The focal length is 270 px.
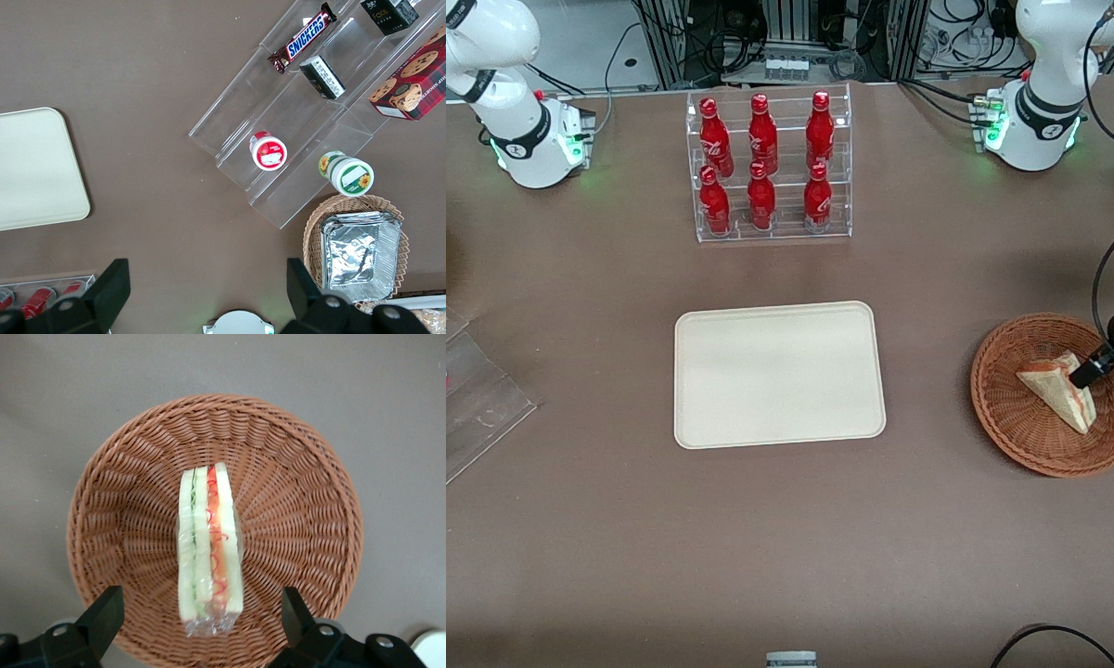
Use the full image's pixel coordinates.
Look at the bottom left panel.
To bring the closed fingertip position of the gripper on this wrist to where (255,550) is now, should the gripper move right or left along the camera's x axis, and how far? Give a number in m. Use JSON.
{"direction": "right", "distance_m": 0.047}

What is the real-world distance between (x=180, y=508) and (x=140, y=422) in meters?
0.089

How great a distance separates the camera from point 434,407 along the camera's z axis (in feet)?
1.029

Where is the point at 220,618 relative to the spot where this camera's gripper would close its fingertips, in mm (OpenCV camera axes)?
(9, 31, 34)

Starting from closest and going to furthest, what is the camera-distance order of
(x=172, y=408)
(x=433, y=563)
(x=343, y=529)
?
(x=172, y=408) → (x=343, y=529) → (x=433, y=563)

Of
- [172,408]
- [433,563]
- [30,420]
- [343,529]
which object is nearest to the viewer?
[172,408]

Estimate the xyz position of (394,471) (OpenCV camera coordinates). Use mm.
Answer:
(204, -40, 322)

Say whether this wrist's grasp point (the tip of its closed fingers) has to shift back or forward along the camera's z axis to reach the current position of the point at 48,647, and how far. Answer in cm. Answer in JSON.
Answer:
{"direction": "back", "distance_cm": 6.9}

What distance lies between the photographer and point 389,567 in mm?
338

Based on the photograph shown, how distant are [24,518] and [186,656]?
0.242 meters

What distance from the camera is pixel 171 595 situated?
1.029ft

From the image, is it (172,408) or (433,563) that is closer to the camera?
(172,408)

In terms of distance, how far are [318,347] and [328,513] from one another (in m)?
0.185

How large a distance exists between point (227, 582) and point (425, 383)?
0.321 meters

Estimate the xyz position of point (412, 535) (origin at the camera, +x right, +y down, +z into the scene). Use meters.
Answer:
(0.233, 0.039, 0.334)

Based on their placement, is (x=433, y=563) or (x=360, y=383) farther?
(x=433, y=563)

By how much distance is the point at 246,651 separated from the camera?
0.977ft

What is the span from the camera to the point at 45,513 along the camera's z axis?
1.017 feet

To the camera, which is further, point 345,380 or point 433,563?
point 433,563

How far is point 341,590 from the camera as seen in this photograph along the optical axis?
0.271 metres

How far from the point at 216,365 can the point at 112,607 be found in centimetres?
26.7

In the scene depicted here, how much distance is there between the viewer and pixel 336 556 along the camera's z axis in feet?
0.931

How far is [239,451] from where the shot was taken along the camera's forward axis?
0.978ft

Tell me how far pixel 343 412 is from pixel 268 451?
102mm

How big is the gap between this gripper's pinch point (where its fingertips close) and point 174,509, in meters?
0.151

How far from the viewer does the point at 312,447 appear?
0.834ft

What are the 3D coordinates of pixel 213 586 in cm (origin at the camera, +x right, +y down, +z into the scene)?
(-0.8, 6.1, 20.3)
